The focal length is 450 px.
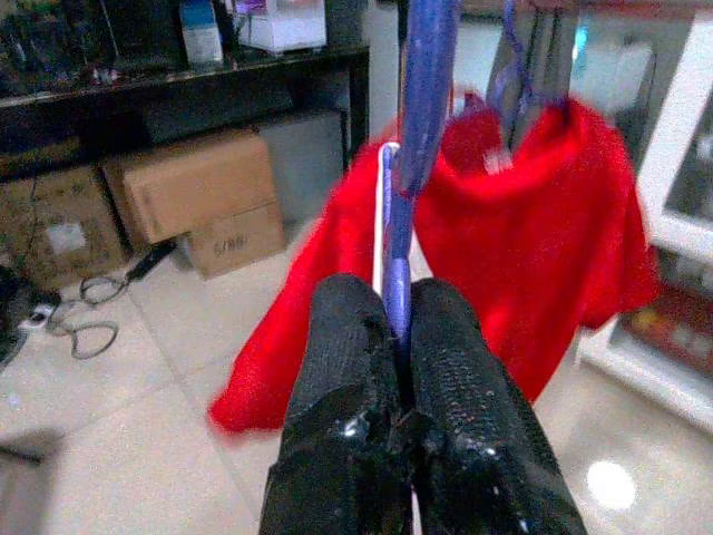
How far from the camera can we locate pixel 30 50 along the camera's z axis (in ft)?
3.86

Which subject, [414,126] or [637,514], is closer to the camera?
[414,126]

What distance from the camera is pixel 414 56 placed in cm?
6.7

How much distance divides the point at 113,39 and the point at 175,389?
2.802 ft

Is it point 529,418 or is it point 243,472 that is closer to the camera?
point 529,418

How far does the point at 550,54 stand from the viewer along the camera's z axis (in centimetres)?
109.8

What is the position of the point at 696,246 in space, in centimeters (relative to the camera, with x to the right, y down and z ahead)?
(63.3, -2.7, 83.8)

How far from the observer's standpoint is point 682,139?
2.632ft

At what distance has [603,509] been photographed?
859mm

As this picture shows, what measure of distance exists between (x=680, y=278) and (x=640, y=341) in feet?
0.66

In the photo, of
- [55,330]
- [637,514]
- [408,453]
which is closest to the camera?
[408,453]

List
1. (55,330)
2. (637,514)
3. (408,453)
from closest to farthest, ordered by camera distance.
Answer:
(408,453), (637,514), (55,330)

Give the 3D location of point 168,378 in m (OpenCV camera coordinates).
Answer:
(-0.471, 0.294, 1.132)

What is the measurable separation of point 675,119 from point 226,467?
3.549 feet

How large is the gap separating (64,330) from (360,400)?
1.51 m

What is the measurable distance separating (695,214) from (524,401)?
104.5 cm

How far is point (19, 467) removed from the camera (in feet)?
3.16

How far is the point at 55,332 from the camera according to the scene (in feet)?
4.24

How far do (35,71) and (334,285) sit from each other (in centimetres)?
141.8

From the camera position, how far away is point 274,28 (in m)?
1.26

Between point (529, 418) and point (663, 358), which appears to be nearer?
point (529, 418)

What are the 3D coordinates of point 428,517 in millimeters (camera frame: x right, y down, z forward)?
(10, 34, 60)

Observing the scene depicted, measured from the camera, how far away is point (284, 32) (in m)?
1.27
